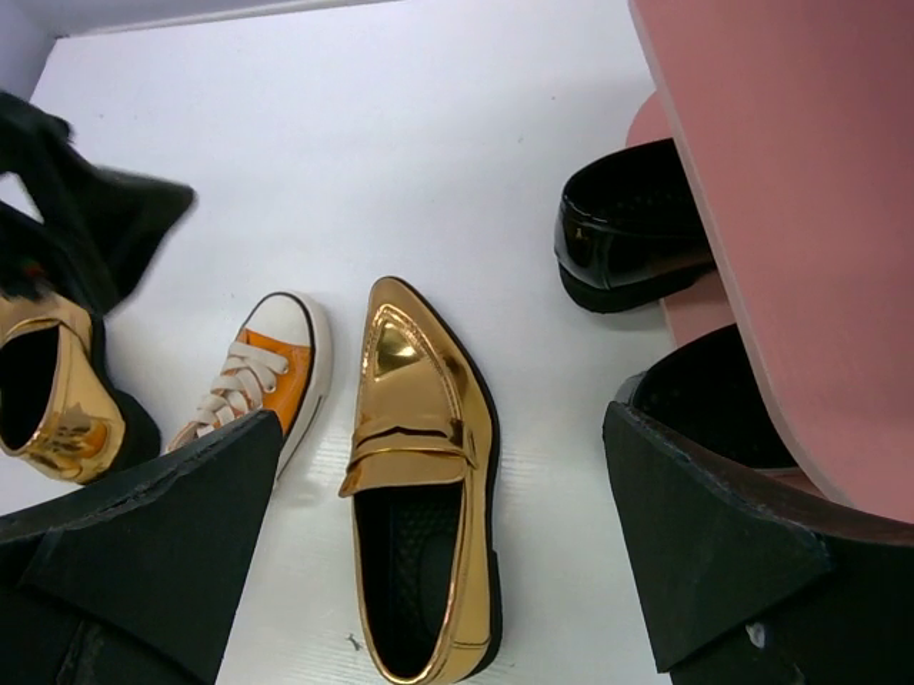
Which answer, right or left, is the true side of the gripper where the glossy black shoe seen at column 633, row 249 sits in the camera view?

right

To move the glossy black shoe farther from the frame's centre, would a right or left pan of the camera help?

left

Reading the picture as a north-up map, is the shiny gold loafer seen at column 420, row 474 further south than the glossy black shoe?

yes

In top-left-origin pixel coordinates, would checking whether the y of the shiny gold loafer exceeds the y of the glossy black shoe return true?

yes

